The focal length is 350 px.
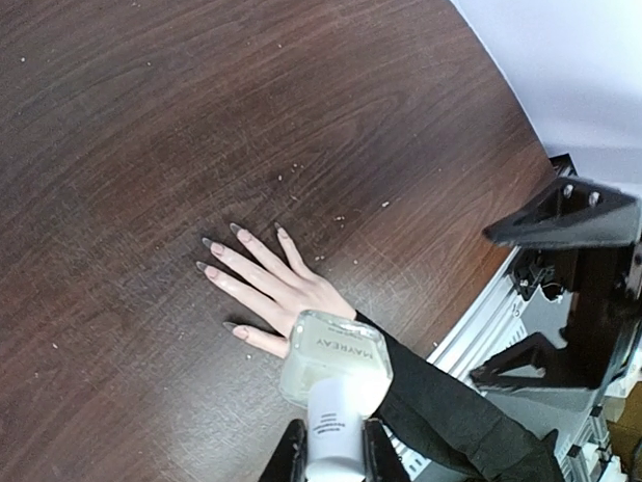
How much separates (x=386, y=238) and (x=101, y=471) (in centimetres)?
40.6

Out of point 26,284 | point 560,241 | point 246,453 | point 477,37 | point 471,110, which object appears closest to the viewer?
point 560,241

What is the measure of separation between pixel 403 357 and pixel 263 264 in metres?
0.170

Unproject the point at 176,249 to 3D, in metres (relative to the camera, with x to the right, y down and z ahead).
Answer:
(-0.136, 0.007, 0.309)

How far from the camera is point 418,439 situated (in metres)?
0.357

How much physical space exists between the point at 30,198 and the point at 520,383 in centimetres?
42.3

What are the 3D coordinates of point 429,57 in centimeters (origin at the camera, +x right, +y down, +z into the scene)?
(15.6, -26.9, 44.7)

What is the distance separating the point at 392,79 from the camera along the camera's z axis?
41.7 cm

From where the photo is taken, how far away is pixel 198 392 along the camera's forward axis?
303mm

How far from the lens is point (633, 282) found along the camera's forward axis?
5.40 inches

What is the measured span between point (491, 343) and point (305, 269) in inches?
11.88

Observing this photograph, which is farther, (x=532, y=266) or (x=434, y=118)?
(x=532, y=266)

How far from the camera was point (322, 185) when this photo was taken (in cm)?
36.8

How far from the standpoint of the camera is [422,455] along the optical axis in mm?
374

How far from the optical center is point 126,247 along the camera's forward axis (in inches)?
11.46

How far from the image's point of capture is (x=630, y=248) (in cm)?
13.6

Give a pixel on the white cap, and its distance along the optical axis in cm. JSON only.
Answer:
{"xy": [333, 436], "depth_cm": 7.8}

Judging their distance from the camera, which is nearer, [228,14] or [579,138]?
[228,14]
